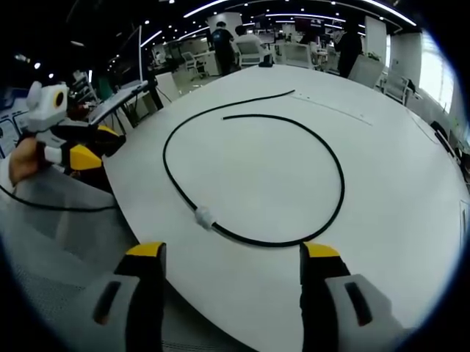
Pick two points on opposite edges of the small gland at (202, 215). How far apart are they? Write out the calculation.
Actual size: about 3.3 cm
Opposite edges: (195, 209), (212, 224)
Size in pixels = sqrt((212 - 195)^2 + (224 - 209)^2) = 23 px
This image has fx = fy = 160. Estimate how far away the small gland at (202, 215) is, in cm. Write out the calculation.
Depth = focal length * actual size / size in pixels = 160 * 3.3 / 23 = 23.0 cm
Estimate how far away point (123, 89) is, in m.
0.54
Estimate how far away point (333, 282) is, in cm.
5.5
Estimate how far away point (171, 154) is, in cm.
33.8
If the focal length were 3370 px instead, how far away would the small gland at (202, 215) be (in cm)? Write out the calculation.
Depth = focal length * actual size / size in pixels = 3370 * 3.3 / 23 = 483.5 cm
